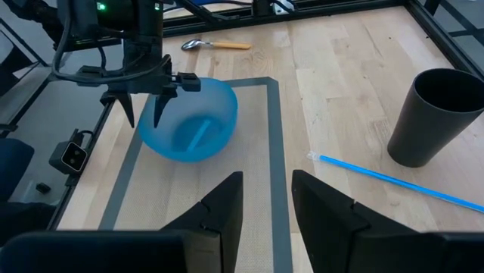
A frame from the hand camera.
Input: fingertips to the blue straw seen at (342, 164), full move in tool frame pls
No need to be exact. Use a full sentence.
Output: The hand-frame displacement from the fingertips to the blue straw seen at (342, 164) is 14 cm right, 12 cm down and 25 cm forward.
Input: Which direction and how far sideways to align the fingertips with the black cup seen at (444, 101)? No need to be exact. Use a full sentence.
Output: The lateral shift required before the jaws line up with the black cup seen at (444, 101) is 26 cm right.
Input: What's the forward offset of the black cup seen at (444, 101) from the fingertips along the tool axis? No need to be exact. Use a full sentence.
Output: The fingertips would draw level with the black cup seen at (444, 101) after a forward move of 22 cm.
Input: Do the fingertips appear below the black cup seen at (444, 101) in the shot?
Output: Yes.
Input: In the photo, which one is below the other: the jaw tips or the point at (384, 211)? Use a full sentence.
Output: In the photo, the point at (384, 211) is below the jaw tips.
